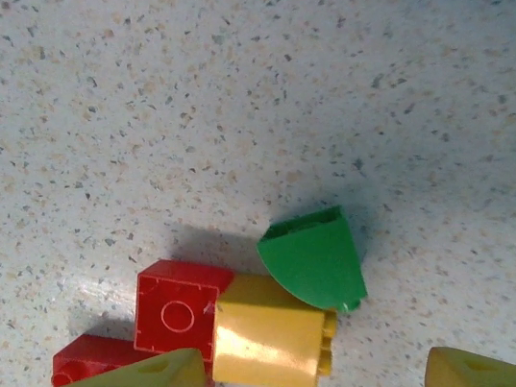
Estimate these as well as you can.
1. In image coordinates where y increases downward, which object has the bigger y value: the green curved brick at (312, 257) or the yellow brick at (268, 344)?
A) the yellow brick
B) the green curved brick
A
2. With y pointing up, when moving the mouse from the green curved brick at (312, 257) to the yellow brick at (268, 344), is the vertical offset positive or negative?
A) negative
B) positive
A
